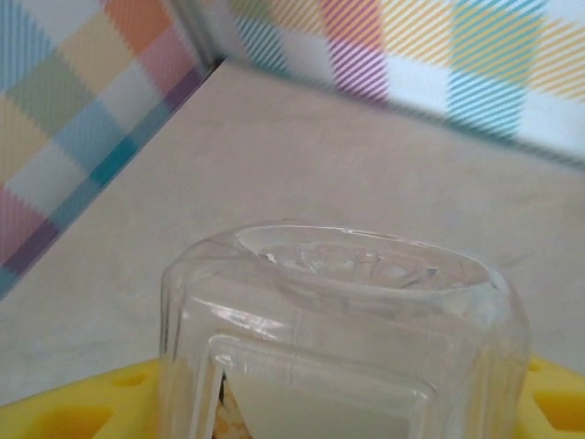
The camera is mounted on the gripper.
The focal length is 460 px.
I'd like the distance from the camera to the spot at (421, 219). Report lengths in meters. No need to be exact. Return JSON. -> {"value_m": 0.51}
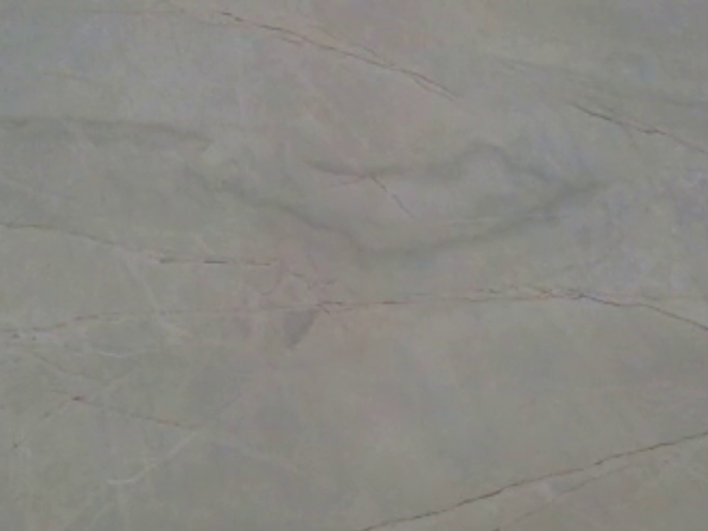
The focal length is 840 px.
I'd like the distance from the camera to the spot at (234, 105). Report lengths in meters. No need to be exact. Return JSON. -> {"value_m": 0.22}
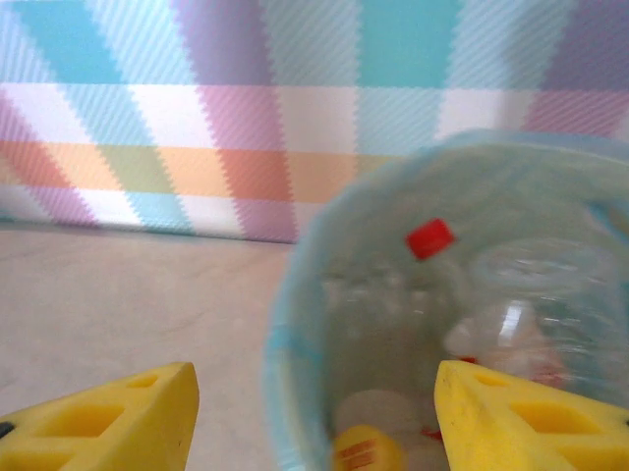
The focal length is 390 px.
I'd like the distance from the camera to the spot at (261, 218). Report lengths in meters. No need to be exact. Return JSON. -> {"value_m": 0.58}
